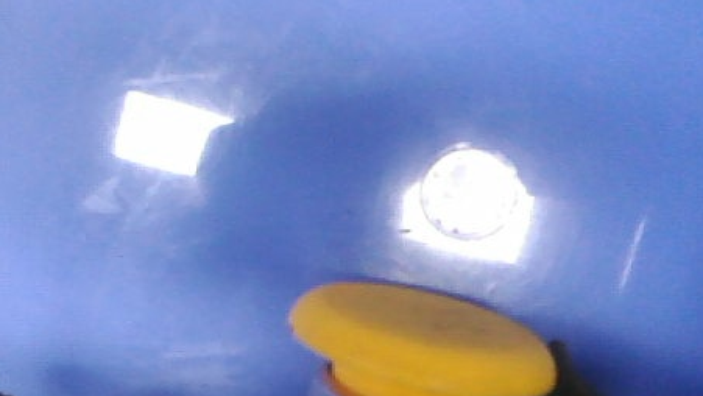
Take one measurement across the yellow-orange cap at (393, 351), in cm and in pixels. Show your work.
Actual span ≈ 3.5 cm
Edges: (292, 326), (549, 390)
Span in the image = √((549 − 292)² + (390 − 326)²) = 265 px
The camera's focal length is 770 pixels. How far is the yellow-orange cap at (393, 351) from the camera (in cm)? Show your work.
Distance from the camera = focal length × actual span / span in the image = 770 × 3.5 / 265 = 10.2 cm
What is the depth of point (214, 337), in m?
0.128
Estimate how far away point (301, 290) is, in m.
0.126
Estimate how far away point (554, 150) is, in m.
0.119
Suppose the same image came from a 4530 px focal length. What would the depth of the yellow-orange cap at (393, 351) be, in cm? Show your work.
Distance from the camera = focal length × actual span / span in the image = 4530 × 3.5 / 265 = 59.8 cm
